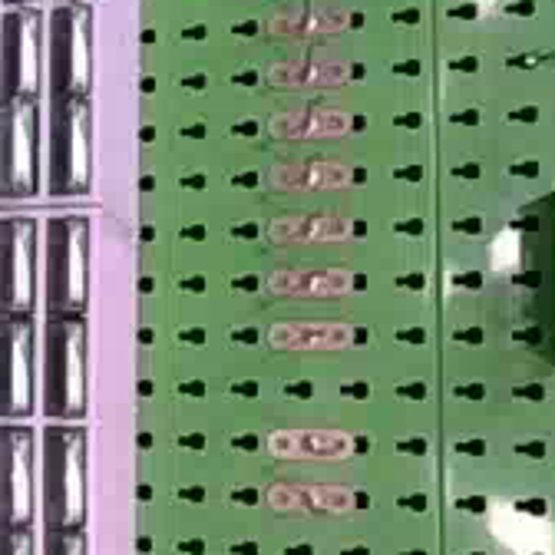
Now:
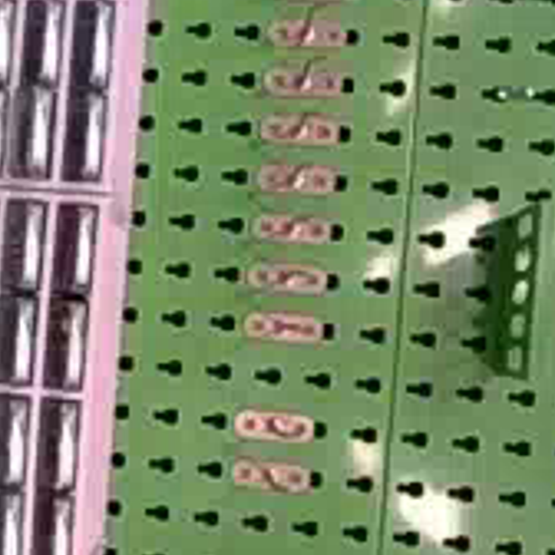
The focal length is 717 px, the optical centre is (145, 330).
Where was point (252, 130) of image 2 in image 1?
[259, 129]
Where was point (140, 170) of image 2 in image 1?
[144, 183]
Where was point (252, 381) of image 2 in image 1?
[282, 396]
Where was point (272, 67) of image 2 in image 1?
[274, 62]
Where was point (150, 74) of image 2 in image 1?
[147, 83]
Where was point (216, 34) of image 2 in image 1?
[212, 35]
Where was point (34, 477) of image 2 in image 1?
[42, 514]
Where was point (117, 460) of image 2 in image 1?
[143, 493]
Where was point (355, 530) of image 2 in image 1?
[412, 554]
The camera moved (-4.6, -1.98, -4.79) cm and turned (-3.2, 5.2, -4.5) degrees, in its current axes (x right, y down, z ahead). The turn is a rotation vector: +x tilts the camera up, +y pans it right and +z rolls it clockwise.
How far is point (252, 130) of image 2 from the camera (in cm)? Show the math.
Same point in image 1: (259, 129)
Lens distortion: small
Without the rotation = (259, 129) rotated by (3.2, -5.2, 4.5) degrees = (211, 95)
Shift in x = 211 - 252 = -41 px
Pixels from centre = 211 - 145 = 66 px
Depth = (focal length × move right - pixels from centre × move ahead) / shift = (717 × (-4.6) - 66 × (-4.79)) / (-41) = (-3298.2 - (-316.14)) / (-41) = -2982.06 / (-41) = 72.7 cm
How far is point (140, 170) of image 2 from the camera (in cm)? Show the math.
Same point in image 1: (144, 183)
Lens distortion: small
Without the rotation = (144, 183) rotated by (3.2, -5.2, 4.5) degrees = (92, 138)
Shift in x = 92 - 140 = -48 px
Pixels from centre = 92 - 145 = -53 px
Depth = (focal length × move right - pixels from centre × move ahead) / shift = (717 × (-4.6) - (-53) × (-4.79)) / (-48) = (-3298.2 - 253.87) / (-48) = -3552.07 / (-48) = 74.0 cm
